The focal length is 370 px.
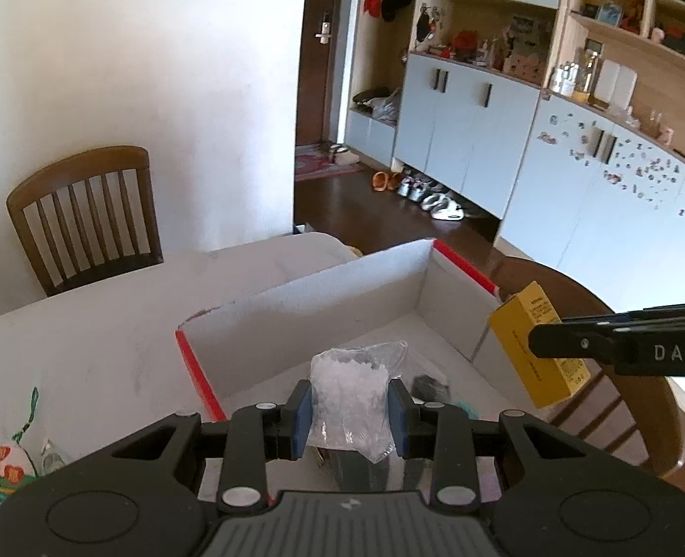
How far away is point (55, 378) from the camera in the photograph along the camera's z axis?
317 mm

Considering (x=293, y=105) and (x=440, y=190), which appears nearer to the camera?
(x=293, y=105)

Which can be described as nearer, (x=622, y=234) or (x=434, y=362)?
(x=434, y=362)

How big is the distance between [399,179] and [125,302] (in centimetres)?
236.7

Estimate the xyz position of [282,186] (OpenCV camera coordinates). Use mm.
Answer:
(-225, -346, 1337)

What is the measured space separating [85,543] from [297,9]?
4.197 ft

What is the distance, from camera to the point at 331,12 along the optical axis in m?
2.379

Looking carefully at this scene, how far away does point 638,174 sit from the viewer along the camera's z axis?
1.186 metres

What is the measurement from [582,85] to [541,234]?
88.5 cm

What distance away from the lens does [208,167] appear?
3.682 ft

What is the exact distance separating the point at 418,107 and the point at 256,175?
4.797 ft

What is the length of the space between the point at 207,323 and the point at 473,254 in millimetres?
1935

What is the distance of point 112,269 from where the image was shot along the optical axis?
967 millimetres

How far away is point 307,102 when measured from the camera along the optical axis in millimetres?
2820

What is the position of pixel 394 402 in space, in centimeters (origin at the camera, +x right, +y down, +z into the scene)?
(1.9, 4.4, 12.5)

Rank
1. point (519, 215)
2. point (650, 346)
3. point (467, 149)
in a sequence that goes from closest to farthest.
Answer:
point (650, 346) < point (519, 215) < point (467, 149)

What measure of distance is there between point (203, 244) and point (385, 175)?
5.376 feet

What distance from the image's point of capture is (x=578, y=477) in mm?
52

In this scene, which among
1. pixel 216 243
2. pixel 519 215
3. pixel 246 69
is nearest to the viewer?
pixel 246 69

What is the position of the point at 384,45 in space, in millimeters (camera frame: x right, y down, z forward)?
(333, -1935, 2587)

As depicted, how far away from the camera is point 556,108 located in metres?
1.434

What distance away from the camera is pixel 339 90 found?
275.2 centimetres

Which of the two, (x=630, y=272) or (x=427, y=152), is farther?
(x=427, y=152)
